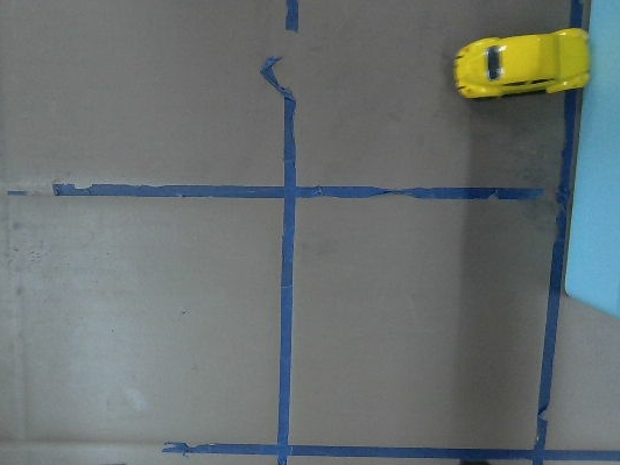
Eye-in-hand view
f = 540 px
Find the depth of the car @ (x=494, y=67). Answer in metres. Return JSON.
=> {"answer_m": 0.425}
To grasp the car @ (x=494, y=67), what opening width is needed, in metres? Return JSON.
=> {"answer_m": 0.043}
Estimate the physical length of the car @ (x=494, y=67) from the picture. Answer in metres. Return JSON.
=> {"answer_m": 0.102}
